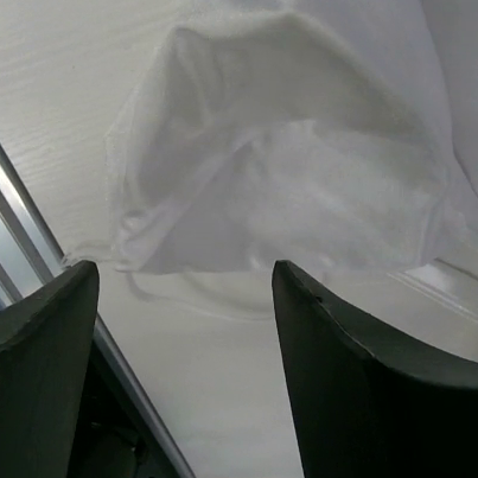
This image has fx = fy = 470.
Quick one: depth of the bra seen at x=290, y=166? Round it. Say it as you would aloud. Eight inches.
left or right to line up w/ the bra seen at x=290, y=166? Right.
